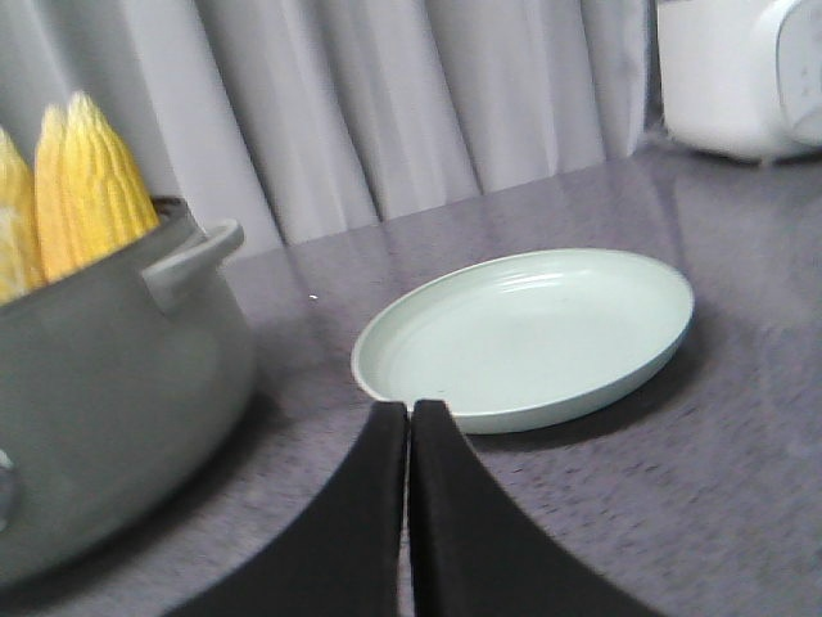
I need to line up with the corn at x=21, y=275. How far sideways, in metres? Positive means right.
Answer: -0.246
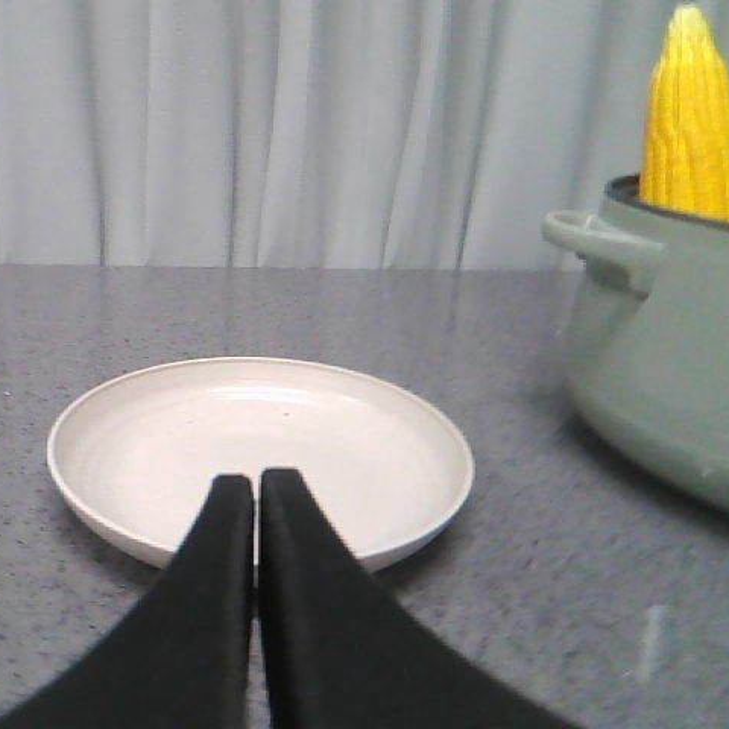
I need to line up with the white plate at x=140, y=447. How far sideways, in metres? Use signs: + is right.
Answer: -0.053
